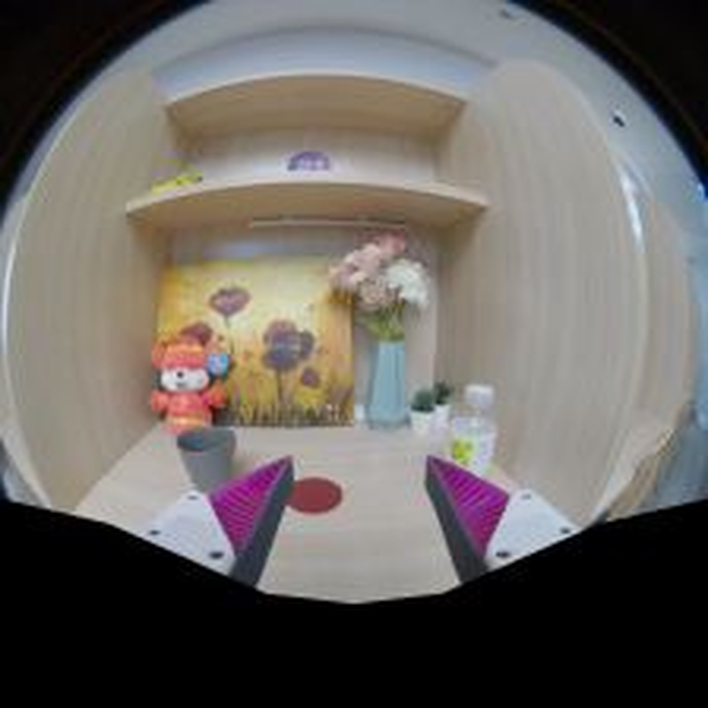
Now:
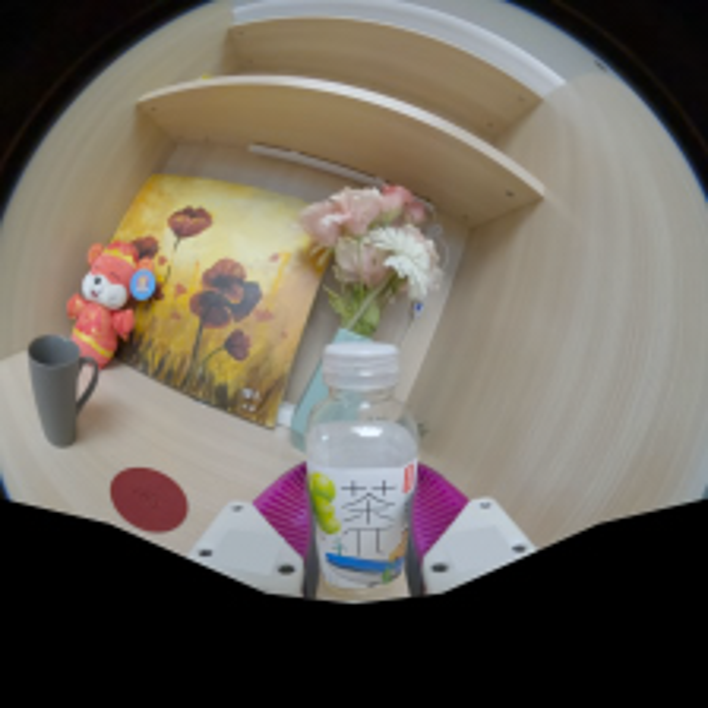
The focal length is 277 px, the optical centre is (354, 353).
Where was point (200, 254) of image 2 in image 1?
[252, 323]
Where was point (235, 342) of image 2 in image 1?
[308, 377]
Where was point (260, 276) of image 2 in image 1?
[308, 324]
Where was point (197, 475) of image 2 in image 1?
[332, 469]
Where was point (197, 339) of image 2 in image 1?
[278, 385]
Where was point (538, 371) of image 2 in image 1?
[510, 333]
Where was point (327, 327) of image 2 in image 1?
[365, 341]
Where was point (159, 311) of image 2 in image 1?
[237, 376]
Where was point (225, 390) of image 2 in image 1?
[313, 411]
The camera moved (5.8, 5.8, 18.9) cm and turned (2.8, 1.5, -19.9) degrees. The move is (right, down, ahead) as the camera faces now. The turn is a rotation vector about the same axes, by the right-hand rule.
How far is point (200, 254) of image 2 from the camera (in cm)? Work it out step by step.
Match in image 1: (252, 323)
Lens distortion: too large to triangulate
Estimated depth ≈ 41.7 cm
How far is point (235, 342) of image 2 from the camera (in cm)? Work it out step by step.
Match in image 1: (308, 377)
Lens distortion: too large to triangulate
Estimated depth ≈ 42.4 cm
